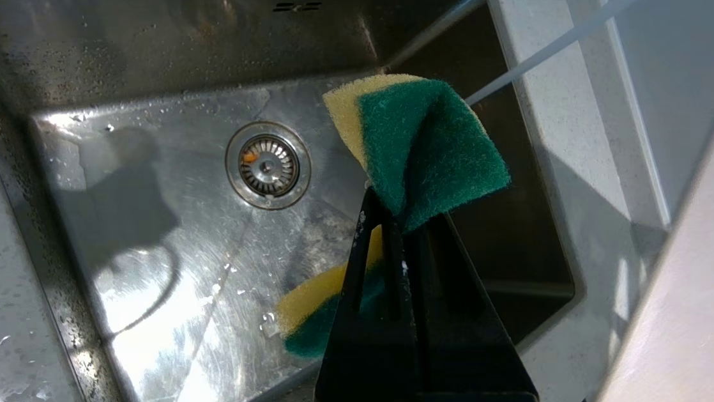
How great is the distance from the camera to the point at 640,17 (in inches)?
19.39

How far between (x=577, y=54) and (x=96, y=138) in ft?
1.956

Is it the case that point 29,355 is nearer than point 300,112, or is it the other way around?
point 29,355

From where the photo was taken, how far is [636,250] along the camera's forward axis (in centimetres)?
57.1

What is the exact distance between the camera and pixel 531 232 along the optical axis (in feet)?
1.706

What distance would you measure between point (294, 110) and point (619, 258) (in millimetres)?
487

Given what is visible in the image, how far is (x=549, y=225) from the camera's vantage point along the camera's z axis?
499 millimetres

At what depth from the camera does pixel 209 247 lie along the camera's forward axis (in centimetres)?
49.6

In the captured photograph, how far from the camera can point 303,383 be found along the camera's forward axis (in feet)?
1.663

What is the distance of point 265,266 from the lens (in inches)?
20.80

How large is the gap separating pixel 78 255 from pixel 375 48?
0.429 m

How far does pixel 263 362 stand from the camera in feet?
1.653

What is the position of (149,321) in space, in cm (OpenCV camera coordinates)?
(-22.3, 13.0, 44.6)

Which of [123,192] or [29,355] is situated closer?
[29,355]

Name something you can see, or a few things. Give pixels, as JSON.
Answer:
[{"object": "folded sponge", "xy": [425, 149]}]

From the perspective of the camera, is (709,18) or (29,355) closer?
(29,355)

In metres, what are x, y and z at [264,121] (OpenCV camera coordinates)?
(-0.123, -0.106, 0.562)

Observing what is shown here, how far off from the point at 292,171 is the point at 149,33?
0.826ft
